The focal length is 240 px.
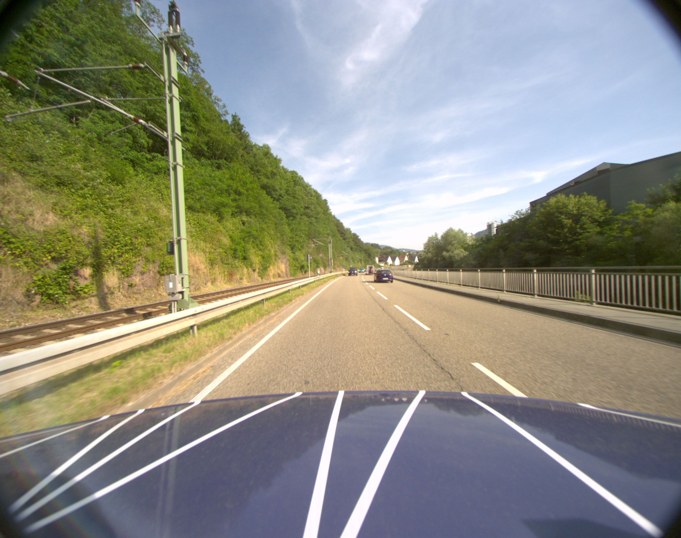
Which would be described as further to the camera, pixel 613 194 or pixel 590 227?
pixel 613 194

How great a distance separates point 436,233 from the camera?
73610mm

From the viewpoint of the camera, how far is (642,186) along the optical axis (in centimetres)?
3323

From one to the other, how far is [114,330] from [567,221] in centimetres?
4729

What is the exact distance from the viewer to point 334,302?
11762mm

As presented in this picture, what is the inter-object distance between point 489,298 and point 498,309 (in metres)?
1.99

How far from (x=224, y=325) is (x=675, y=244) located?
35.5 meters

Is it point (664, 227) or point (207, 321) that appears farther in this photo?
point (664, 227)

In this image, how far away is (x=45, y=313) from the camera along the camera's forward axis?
999 cm

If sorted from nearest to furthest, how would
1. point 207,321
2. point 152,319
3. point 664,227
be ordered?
point 207,321 → point 152,319 → point 664,227

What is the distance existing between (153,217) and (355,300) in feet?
51.7

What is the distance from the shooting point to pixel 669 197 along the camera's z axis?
87.7ft

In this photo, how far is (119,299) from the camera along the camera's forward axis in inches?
488

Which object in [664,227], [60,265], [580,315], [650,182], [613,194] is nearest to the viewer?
[580,315]

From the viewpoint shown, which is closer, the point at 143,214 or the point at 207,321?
the point at 207,321

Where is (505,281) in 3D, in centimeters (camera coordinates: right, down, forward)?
(799, 49, 1167)

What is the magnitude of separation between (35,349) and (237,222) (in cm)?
2868

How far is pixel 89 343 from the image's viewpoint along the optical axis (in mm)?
6119

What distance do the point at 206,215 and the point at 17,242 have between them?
52.4 feet

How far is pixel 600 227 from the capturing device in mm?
33900

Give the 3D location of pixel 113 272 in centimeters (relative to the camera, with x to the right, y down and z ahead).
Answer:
(-1208, 6, 1263)

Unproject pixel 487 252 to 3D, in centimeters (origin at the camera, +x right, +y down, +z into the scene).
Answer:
(2947, -395, 4845)

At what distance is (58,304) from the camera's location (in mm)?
10025
